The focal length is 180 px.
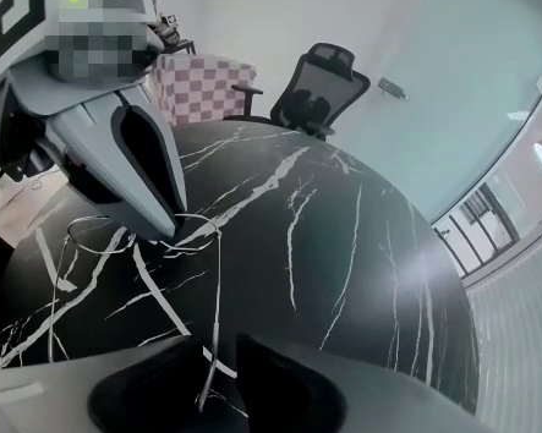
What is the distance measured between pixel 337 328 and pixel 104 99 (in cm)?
25.5

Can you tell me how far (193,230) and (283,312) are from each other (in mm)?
120

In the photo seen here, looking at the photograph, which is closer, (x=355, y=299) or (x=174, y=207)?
(x=174, y=207)

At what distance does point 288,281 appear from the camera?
178 millimetres

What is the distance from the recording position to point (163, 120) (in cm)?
12.7

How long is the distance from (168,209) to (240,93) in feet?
4.533

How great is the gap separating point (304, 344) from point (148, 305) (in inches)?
5.44

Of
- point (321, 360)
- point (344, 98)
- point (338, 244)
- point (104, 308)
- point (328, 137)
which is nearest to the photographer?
point (321, 360)

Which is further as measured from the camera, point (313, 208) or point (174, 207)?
point (313, 208)

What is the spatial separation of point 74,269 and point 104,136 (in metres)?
0.131

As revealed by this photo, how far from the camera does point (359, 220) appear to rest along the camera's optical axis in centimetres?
30.5

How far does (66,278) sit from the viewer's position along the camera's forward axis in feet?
0.301

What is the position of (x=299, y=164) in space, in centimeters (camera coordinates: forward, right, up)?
(35.8, 5.5, 9.9)

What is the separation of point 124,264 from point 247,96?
129.6cm

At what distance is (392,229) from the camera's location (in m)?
0.337

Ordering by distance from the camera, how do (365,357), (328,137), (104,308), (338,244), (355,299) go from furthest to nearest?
(328,137) > (338,244) > (355,299) > (365,357) > (104,308)

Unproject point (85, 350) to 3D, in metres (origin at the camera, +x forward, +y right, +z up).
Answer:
(0.067, -0.132, -0.097)

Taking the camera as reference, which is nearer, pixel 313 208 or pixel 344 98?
pixel 313 208

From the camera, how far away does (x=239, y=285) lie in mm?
156

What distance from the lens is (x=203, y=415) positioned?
0.077 m

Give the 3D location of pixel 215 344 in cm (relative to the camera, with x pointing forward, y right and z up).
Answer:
(11.5, -3.8, -9.7)

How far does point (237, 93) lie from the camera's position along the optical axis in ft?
3.860

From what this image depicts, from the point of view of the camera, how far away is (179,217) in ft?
0.421
